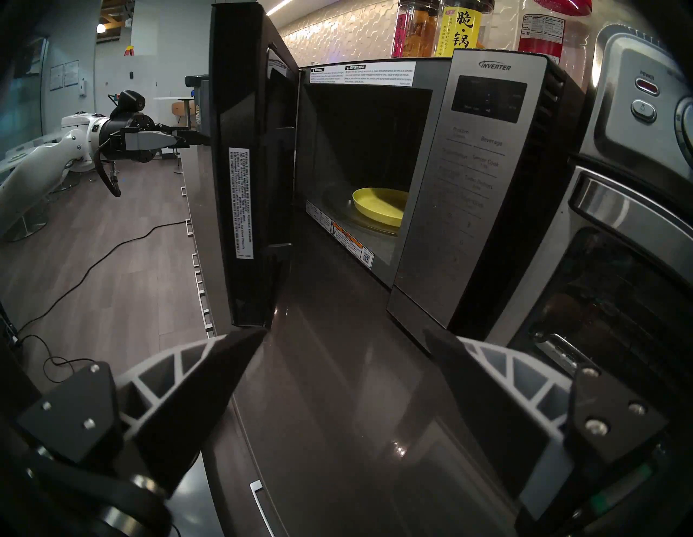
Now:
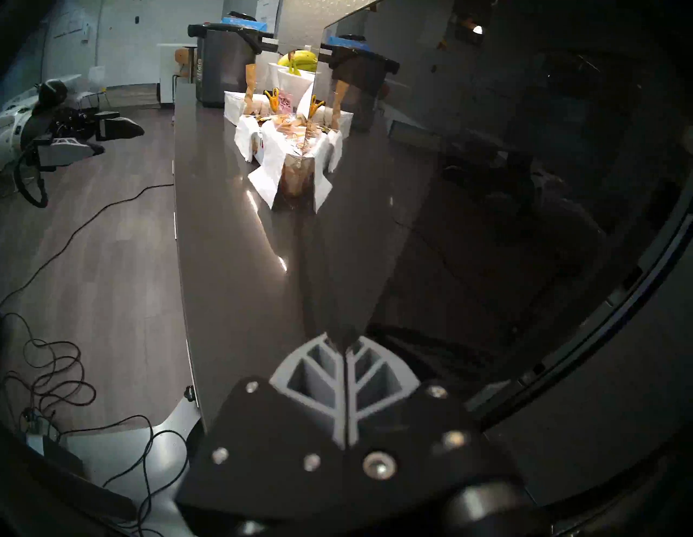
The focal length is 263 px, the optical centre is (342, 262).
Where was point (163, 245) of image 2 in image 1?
[173, 273]
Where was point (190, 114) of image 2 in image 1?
[193, 151]
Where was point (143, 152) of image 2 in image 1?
[148, 198]
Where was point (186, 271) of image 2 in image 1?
[198, 235]
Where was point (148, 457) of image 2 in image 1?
hidden
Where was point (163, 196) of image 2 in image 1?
[171, 233]
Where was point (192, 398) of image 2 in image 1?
hidden
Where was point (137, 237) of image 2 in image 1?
[149, 269]
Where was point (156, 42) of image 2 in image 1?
[152, 96]
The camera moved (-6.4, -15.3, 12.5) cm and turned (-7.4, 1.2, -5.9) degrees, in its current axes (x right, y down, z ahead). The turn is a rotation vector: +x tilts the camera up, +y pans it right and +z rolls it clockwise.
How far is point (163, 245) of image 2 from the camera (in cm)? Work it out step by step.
In image 1: (173, 273)
Lens distortion: too large to triangulate
Depth by eye ≈ 153.1 cm
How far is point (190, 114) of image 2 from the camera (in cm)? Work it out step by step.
In image 1: (193, 151)
Lens distortion: too large to triangulate
Depth by eye ≈ 88.2 cm
